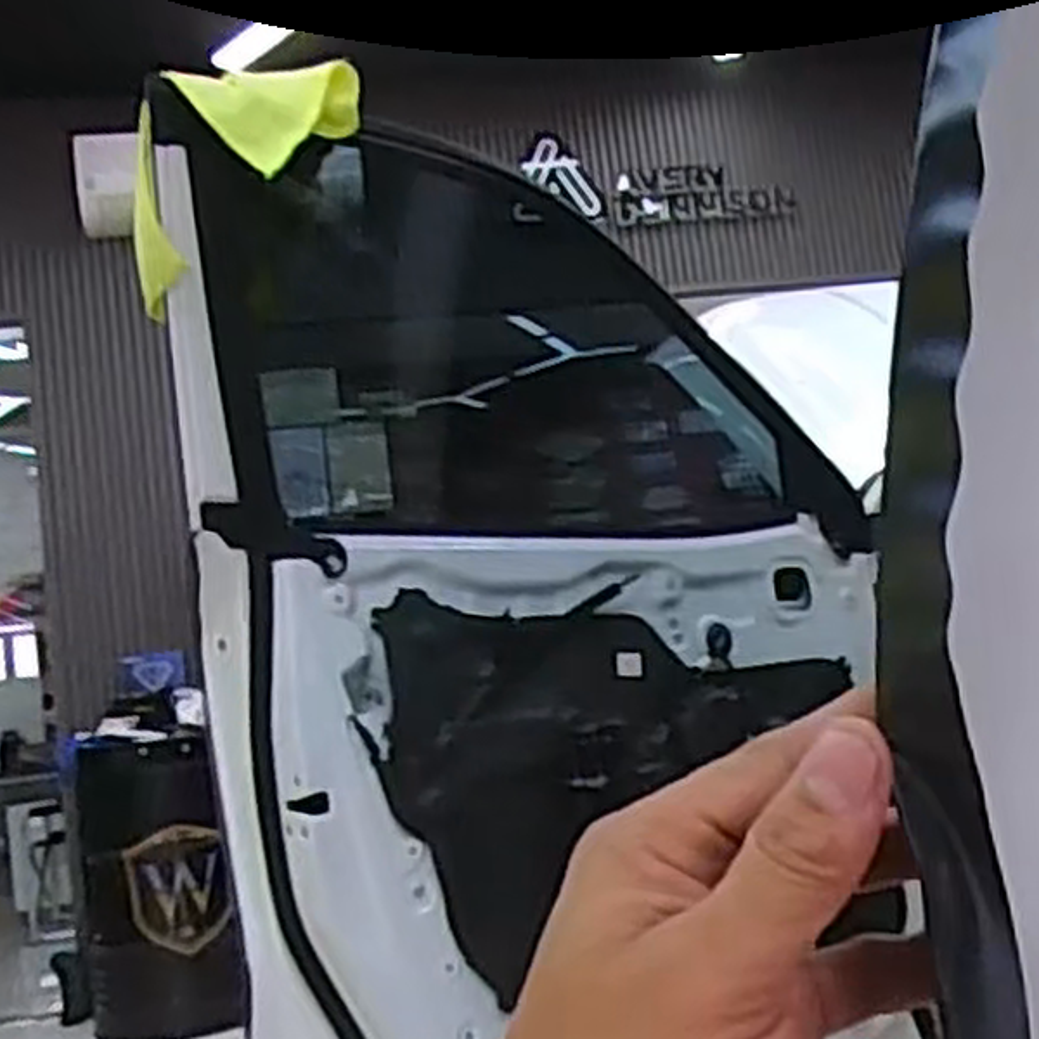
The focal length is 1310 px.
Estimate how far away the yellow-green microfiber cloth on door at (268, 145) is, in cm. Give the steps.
Opposite edges: (138, 281), (357, 69)
Actual span ≈ 32.1 cm
Apparent span = sqrt((357 - 138)^2 + (281 - 69)^2) = 305 px
Depth = focal length * actual span / apparent span = 1310 * 32.1 / 305 = 137.9 cm
